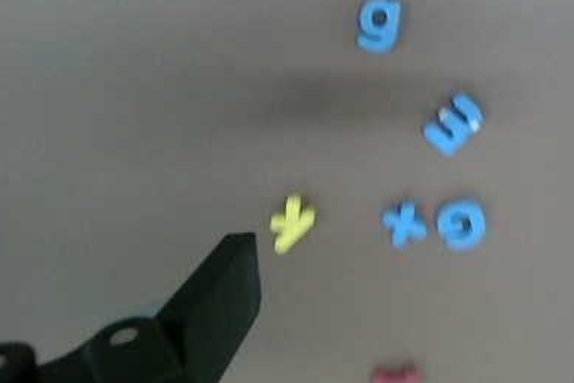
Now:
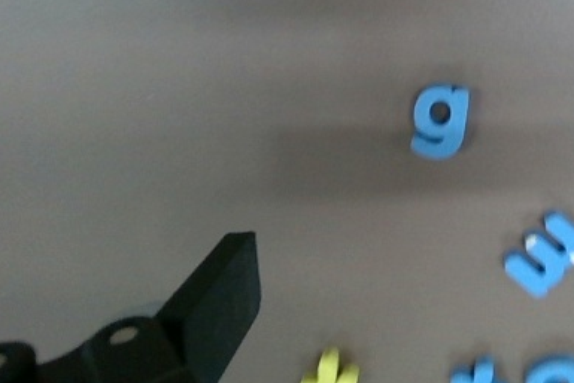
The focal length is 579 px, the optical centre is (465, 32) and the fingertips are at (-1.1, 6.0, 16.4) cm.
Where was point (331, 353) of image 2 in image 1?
[295, 196]
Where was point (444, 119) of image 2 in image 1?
[382, 23]
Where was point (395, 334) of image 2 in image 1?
[343, 183]
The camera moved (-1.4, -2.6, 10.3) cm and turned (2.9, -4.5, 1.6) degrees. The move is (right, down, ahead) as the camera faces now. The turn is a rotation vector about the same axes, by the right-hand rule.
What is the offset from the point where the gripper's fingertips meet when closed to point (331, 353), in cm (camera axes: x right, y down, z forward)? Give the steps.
Match in image 1: (295, 196)
Lens distortion: small
Without the rotation = (295, 196) rotated by (-2.9, 4.5, -1.6) degrees = (346, 229)
Shift in y = 229 − 353 = -124 px
Pixels from centre = 229 − 32 = 197 px
Depth = (focal length × move down − pixels from centre × move ahead) ÷ shift = (579 × (-2.6) − 197 × 10.3) ÷ (-124) = (-1505.4 − 2029.1) ÷ (-124) = -3534.5 ÷ (-124) = 28.5 cm
Right of the camera ≈ -6.7 cm
Down from the camera ≈ 16.0 cm
Offset = (right, down, depth) − fingertips = (-6.7, 16.0, 28.5) − (-1.1, 6.0, 16.4) = (-5.6, 10.0, 12.1) cm
Would closing now pinch that exact spot? no
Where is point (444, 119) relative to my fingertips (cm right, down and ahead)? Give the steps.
Match in image 1: (382, 23)
Lens distortion: small
Without the rotation = (382, 23) rotated by (-2.9, 4.5, -1.6) degrees = (428, 54)
Shift in y = 54 − 119 = -65 px
Pixels from centre = 54 − 32 = 22 px
Depth = (focal length × move down − pixels from centre × move ahead) ÷ shift = (579 × (-2.6) − 22 × 10.3) ÷ (-65) = (-1505.4 − 226.6) ÷ (-65) = -1732 ÷ (-65) = 26.6 cm
Right of the camera = (x − centre x) × depth ÷ focal length = (444 − 465) × 26.6 ÷ 579 = -1.0 cm
Down from the camera = (y − centre y) × depth ÷ focal length = (119 − 32) × 26.6 ÷ 579 = 4.0 cm
Offset = (right, down, depth) − fingertips = (-1.0, 4.0, 26.6) − (-1.1, 6.0, 16.4) = (0.1, -2.0, 10.2) cm
Would closing now pinch that exact spot? no
